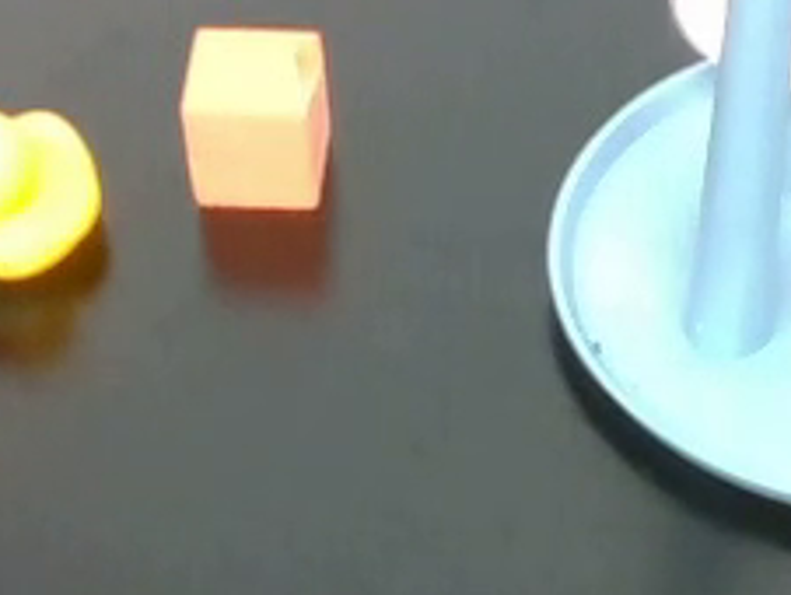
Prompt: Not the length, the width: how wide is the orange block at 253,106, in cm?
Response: 4.2 cm

